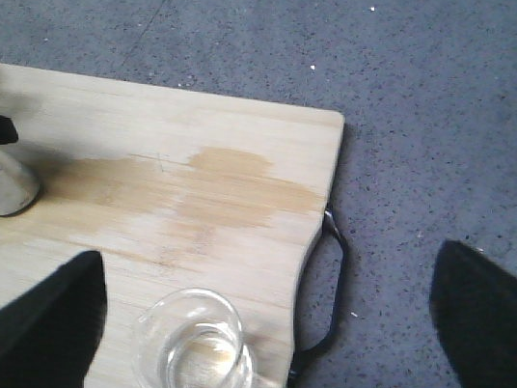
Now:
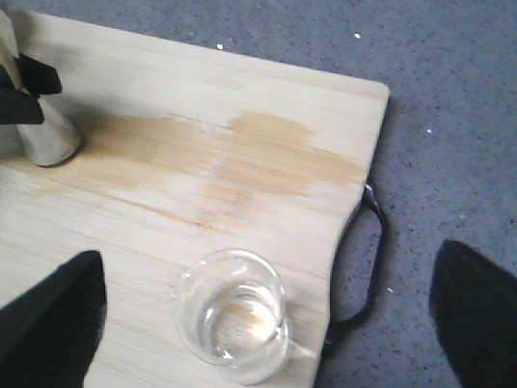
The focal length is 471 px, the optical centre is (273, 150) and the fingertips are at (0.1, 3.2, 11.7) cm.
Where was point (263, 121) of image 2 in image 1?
[224, 155]
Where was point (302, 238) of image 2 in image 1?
[264, 270]
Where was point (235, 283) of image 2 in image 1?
[196, 322]
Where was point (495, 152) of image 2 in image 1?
[448, 172]
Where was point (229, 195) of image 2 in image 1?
[190, 232]
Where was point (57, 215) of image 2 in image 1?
[16, 265]
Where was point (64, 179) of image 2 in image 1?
[23, 227]
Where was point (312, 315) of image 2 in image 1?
[277, 346]
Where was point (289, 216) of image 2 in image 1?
[251, 248]
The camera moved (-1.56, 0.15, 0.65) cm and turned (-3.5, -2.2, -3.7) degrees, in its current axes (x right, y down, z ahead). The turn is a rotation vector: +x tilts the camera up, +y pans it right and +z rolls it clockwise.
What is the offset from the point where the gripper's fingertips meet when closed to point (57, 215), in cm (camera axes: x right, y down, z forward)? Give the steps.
In image 1: (16, 265)
Lens distortion: small, but the point shifts too little to triangulate reliably
Depth ≈ 30.5 cm
Right of the camera = (x - centre x) * depth / focal length = (57 - 273) * 30.5 / 471 = -14.0 cm
Down from the camera = (y - centre y) * depth / focal length = (215 - 150) * 30.5 / 471 = 4.2 cm
From the fingertips = (right, down, depth) - fingertips = (-14.0, 4.2, 30.5) - (0.1, 3.2, 11.7) = (-14.1, 1.0, 18.8) cm
Between the fingers? no
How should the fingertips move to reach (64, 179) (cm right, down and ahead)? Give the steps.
In image 1: (23, 227)
Lens distortion: small, but the point shifts too little to triangulate reliably
Depth ≈ 32.2 cm
Right of the camera = (x - centre x) * depth / focal length = (64 - 273) * 32.2 / 471 = -14.3 cm
Down from the camera = (y - centre y) * depth / focal length = (179 - 150) * 32.2 / 471 = 2.0 cm
From the fingertips = (right, down, depth) - fingertips = (-14.3, 2.0, 32.2) - (0.1, 3.2, 11.7) = (-14.4, -1.2, 20.5) cm
Between the fingers? no
